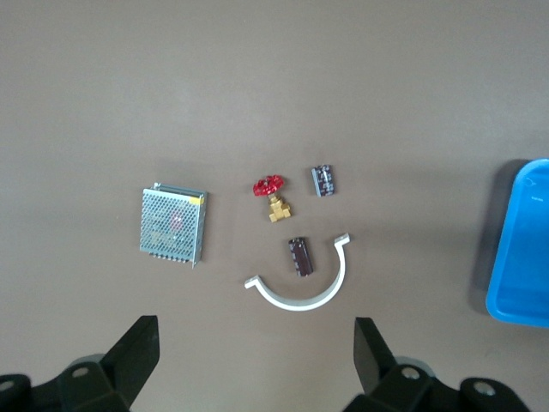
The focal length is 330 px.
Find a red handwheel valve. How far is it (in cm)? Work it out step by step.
Position in the image: (268, 186)
Edge pixels: (265, 177), (279, 219)
Apparent size = √((279 - 265)² + (219 - 177)²) = 44 px
Actual size ≈ 7.2 cm
Distance = focal length · actual size / apparent size = 330 · 7.2 / 44 = 54.0 cm
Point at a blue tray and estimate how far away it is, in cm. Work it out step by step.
Position in the image: (517, 299)
Edge pixels: (517, 174), (517, 323)
Apparent size = 323 - 174 = 149 px
Actual size ≈ 23.9 cm
Distance = focal length · actual size / apparent size = 330 · 23.9 / 149 = 52.9 cm
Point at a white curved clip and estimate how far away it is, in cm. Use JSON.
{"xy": [294, 305], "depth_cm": 58.7}
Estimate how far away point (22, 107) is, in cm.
58.5
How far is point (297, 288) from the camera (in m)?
0.597
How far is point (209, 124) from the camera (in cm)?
55.6
